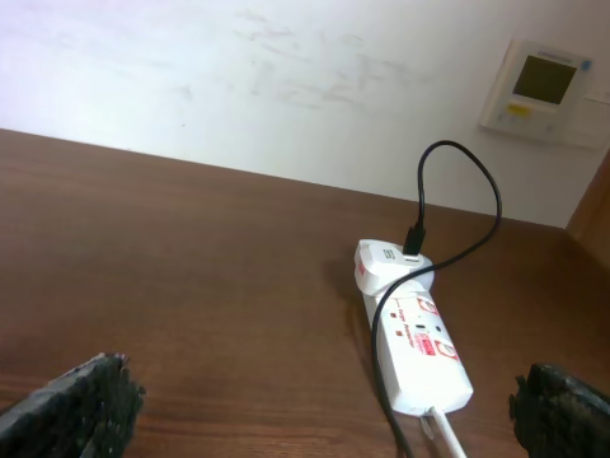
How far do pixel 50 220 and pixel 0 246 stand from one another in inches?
2.09

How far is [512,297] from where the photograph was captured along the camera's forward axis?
0.474 metres

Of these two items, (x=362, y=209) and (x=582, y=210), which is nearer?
(x=362, y=209)

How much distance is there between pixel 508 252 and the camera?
58.1cm

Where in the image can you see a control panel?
[543, 89]

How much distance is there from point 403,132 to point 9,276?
499 millimetres

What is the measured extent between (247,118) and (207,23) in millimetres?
127

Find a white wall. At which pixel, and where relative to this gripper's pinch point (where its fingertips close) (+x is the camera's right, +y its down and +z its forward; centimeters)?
(245, 76), offset (-8.3, -23.7, 46.0)

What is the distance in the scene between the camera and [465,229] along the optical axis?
614 mm

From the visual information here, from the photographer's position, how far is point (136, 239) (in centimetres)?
41.9

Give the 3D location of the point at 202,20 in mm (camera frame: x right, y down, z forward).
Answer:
(-127, -259, 519)

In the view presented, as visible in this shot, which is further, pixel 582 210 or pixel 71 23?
pixel 582 210

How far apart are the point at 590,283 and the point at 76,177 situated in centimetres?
68.5

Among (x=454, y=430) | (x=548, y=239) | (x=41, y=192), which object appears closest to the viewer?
(x=454, y=430)

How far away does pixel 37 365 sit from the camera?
278 millimetres

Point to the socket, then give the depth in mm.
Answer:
(416, 336), 338 mm

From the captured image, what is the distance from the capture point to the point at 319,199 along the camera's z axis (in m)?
0.595

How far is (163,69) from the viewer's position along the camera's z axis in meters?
0.545

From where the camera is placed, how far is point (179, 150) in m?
0.601

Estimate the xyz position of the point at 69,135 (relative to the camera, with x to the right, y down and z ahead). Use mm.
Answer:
(-322, -128, 582)
